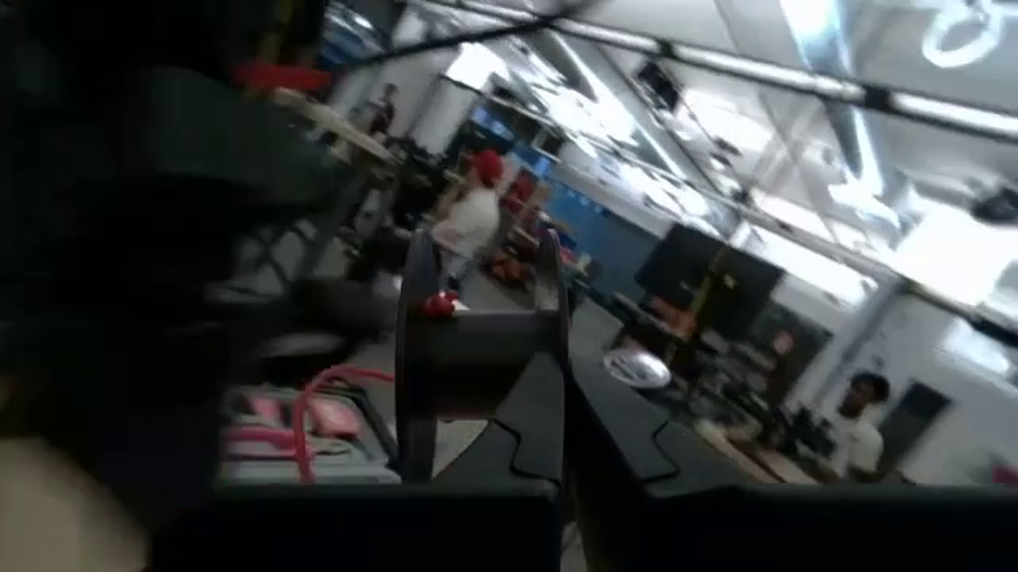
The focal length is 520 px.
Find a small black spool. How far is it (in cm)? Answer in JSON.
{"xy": [465, 351], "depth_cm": 12.3}
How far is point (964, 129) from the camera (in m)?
2.107
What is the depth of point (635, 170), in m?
4.937
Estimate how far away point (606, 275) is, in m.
5.027
